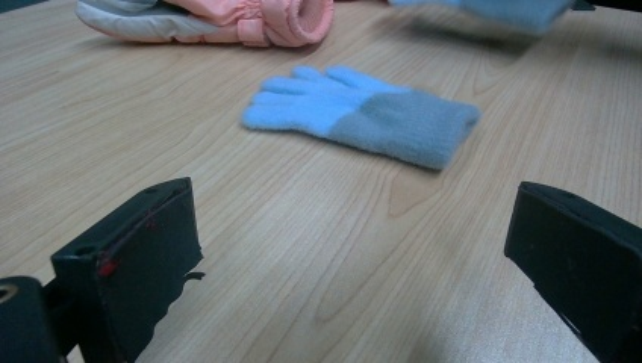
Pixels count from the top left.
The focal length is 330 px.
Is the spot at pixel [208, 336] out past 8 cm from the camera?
yes
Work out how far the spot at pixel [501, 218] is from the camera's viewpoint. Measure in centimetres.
15.2 cm
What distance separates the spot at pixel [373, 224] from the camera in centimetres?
15.0 cm
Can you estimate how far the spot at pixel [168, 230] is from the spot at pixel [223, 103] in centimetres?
16.2 cm
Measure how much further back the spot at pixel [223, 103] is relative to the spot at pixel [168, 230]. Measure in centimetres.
14.6 cm
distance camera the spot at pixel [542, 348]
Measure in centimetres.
11.3 cm
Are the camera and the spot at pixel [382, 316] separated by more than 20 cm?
no
